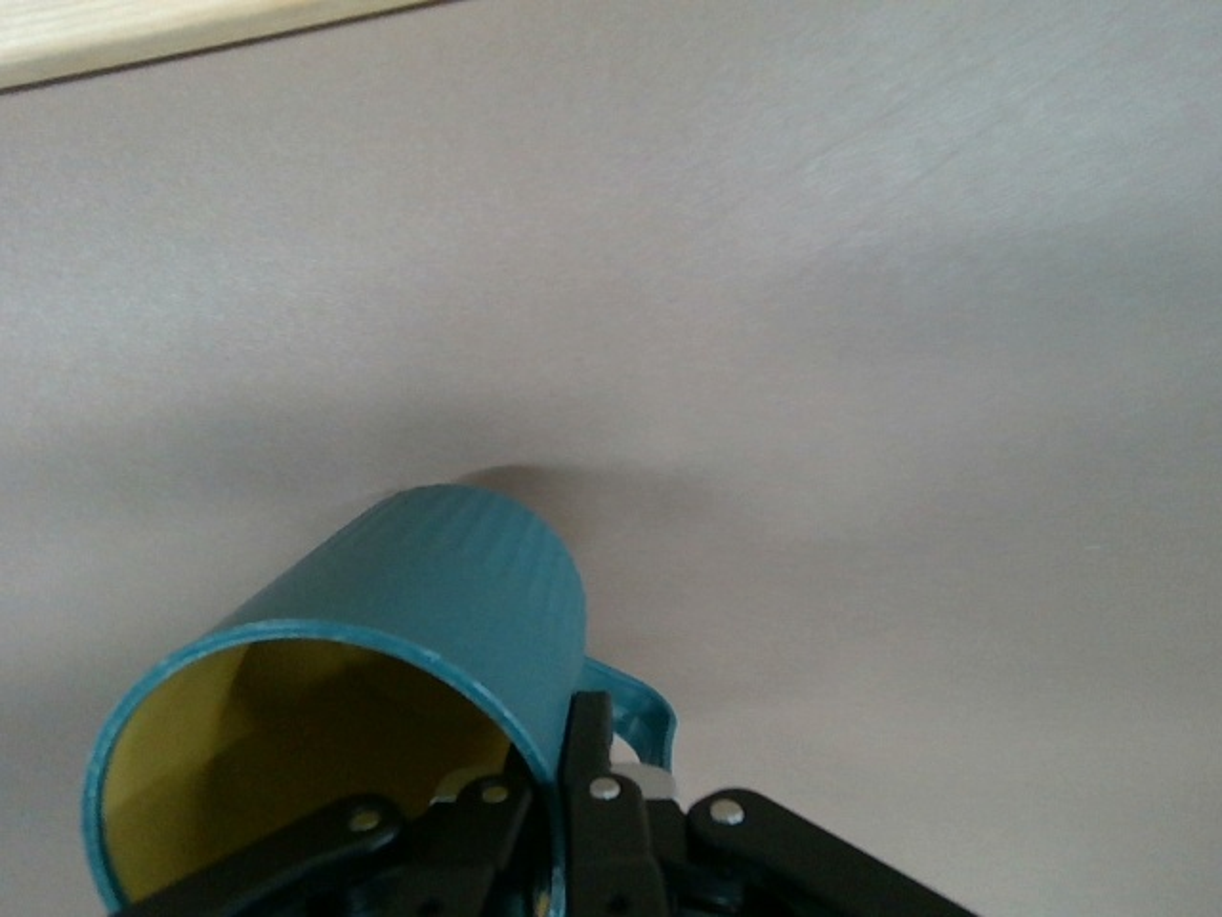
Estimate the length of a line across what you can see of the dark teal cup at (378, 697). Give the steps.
Physical size: about 12.2 cm
Edges: (127, 695), (664, 700)
Size in the image = sqrt((664 - 127)^2 + (700 - 695)^2) = 537 px
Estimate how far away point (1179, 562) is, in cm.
22.9
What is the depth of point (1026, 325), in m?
0.216
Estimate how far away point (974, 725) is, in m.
0.242
